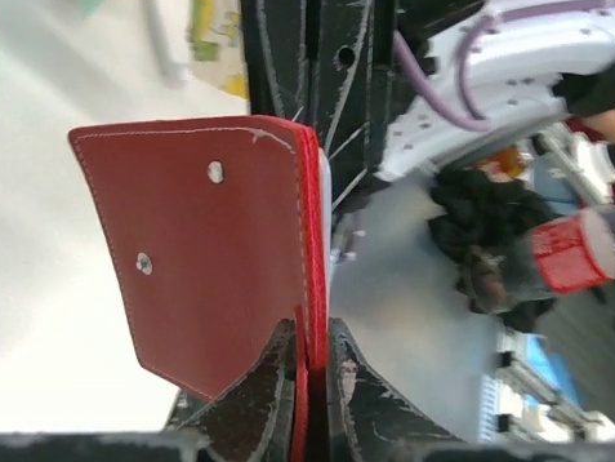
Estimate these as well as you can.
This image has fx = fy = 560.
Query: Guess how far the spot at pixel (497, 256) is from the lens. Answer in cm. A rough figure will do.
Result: 89
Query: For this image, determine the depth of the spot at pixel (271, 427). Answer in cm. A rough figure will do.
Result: 8
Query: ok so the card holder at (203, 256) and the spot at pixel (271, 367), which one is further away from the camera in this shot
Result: card holder at (203, 256)
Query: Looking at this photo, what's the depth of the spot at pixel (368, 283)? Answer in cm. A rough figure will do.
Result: 76
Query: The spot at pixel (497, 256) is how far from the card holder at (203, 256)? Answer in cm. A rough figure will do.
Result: 78
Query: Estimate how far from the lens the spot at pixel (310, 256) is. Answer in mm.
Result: 130
